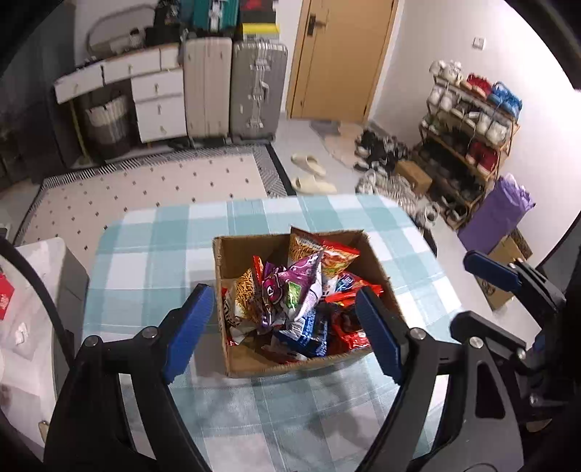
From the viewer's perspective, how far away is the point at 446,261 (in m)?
1.05

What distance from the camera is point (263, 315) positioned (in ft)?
0.70

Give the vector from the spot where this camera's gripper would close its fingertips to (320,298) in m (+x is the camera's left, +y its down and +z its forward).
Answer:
(-0.041, 0.044, 0.109)

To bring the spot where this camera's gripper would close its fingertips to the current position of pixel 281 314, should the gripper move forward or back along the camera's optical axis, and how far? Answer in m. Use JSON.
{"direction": "forward", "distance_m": 0.083}

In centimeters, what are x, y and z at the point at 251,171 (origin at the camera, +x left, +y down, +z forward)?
(19.4, -33.5, 129.4)

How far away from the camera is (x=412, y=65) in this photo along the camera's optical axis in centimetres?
143.6

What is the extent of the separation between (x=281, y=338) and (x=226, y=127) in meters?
1.51

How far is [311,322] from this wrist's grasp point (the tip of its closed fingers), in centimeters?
12.3

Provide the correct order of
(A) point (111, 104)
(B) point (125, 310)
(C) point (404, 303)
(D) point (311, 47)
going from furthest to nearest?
(D) point (311, 47) > (A) point (111, 104) > (C) point (404, 303) > (B) point (125, 310)

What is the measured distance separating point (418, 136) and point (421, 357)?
2186 millimetres

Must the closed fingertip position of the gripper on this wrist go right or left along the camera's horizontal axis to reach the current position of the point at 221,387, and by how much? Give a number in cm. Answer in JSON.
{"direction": "left", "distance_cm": 8.2}

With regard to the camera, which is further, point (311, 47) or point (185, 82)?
point (311, 47)

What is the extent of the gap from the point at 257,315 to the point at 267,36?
5.295 ft

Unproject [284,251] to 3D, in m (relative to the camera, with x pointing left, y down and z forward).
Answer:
(-0.001, 0.030, 0.295)

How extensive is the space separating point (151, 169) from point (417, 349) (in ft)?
5.00

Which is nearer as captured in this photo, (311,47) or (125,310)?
(125,310)

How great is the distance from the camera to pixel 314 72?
169.1 centimetres

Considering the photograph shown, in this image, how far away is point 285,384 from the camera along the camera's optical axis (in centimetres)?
24.5

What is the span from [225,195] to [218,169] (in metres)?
0.26

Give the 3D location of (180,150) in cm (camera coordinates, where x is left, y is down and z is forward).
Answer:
(73.2, -55.1, 139.1)

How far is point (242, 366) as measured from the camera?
0.25 meters

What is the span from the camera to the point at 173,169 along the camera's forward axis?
123.3 cm

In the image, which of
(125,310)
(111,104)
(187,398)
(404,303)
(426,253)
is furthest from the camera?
(111,104)

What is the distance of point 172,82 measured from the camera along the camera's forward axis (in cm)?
104.9

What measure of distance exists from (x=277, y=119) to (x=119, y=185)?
116.5 centimetres

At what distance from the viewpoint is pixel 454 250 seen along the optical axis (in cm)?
112.2
